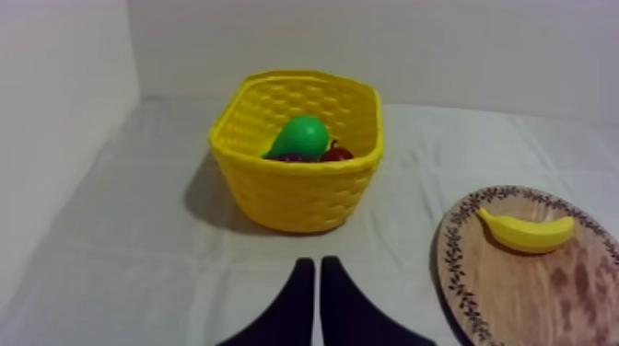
Input: Tell me the distance from the viewpoint to the board at pixel [525, 285]. Give it in centimeters. Answer in a sentence.
Output: It's roughly 33.4 cm from the lens.
Input: Taking depth into account, what's the distance between the banana at pixel [527, 232] and the board at pixel [525, 285]? Give it in centimeters. Tell me briefly.
Output: Estimated: 6.8 cm.
Input: Not the pixel distance, the real one: how far is the basket at pixel [297, 197] from the point at [382, 280]? Give it in centimeters. Tell me briefly.
Output: roughly 12.4 cm
Input: I need to know if the pear at pixel [300, 137] is closer than 60 cm to the camera.
Output: yes
Input: Distance of the banana at pixel [527, 232] from the lens? Give it in centimeters. Tell me briefly.
Output: Depth: 36.8 cm.
Input: What's the camera depth reading for the basket at pixel [297, 197]? Give it in centimeters. Tell me briefly.
Output: Depth: 35.2 cm.
